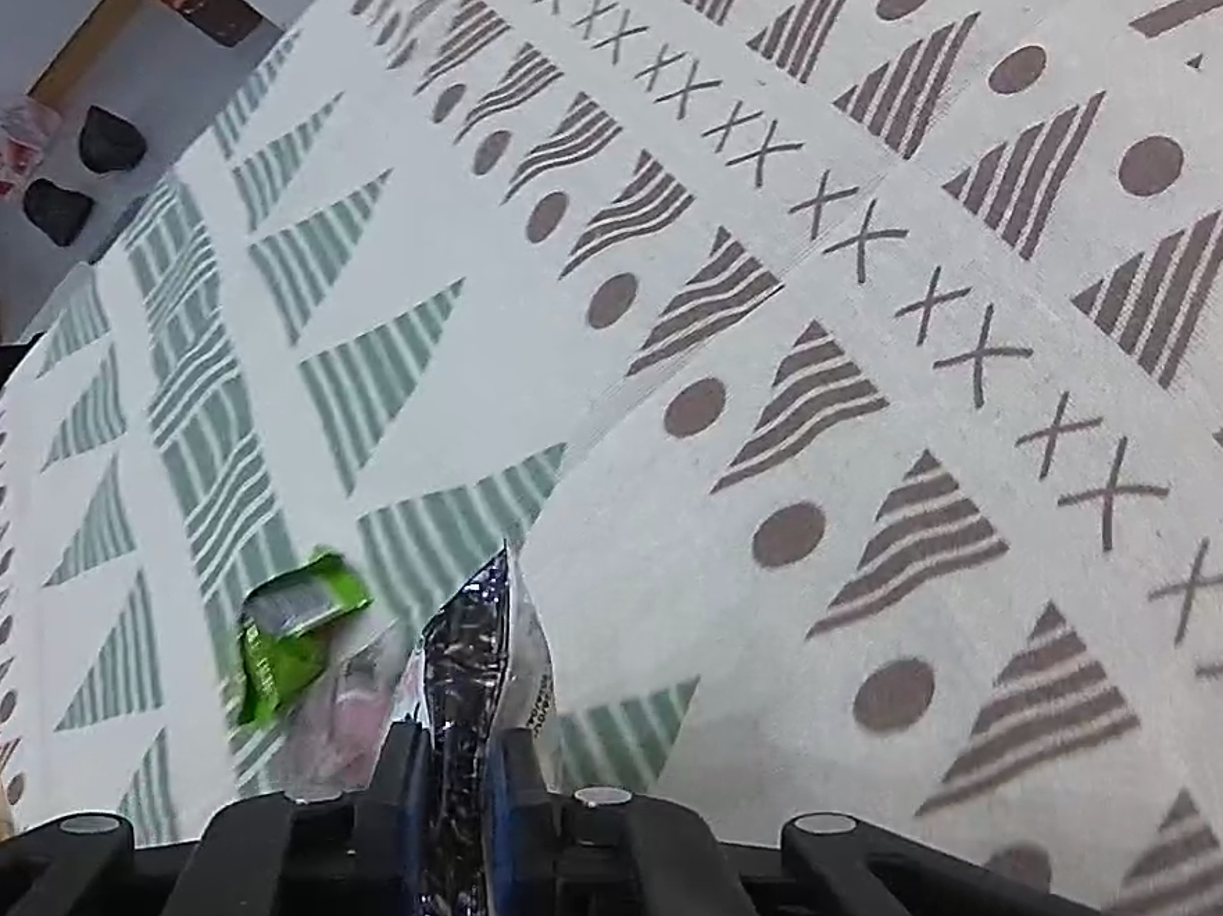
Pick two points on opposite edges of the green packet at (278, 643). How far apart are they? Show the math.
True span ≈ 5.4 cm
Endpoints: (239, 701), (339, 554)
Span in the image = √((339 - 239)² + (701 - 554)²) = 178 px
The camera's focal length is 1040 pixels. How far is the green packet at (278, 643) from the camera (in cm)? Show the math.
Distance from the camera = focal length × true span / span in the image = 1040 × 5.4 / 178 = 31.6 cm
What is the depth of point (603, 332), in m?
0.281
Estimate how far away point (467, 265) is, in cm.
33.3
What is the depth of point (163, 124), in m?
1.836
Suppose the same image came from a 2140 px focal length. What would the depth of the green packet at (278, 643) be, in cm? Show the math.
Distance from the camera = focal length × true span / span in the image = 2140 × 5.4 / 178 = 64.9 cm
